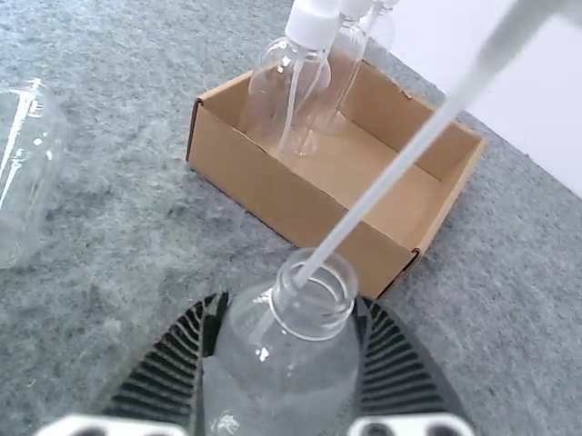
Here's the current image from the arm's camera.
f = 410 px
[request] Quick one: depth of the point at (456, 160) (cm)? Reply in plain English.
[reply] Maybe 34.0 cm.
[request] Could you estimate how far the point at (71, 141) is from the camera (cm)? Reply in plain English.
[reply] It's 26.2 cm away.
[request] the depth at the point at (291, 207) (cm)? Reply in plain English.
[reply] Its depth is about 23.7 cm.
[request] Please give distance of the point at (71, 141) from the point at (102, 209). Answer in cm. Reply in plain English.
[reply] My estimate is 6.1 cm.
[request] Judging from the image, how far is the point at (58, 333) from the point at (273, 198) (cm)? Reply in plain English.
[reply] Straight line: 12.7 cm.
[request] Tell me the distance from the camera to the point at (102, 209). Answer in cm. Reply in plain English.
[reply] The camera is 23.4 cm from the point at (102, 209).
[request] The point at (291, 207) is how far from the point at (456, 160) (cm)? Reply in plain English.
[reply] Best guess: 17.5 cm.
[request] What is the depth value of the point at (273, 198) (cm)? Reply in plain English.
[reply] The point at (273, 198) sits about 24.2 cm away.
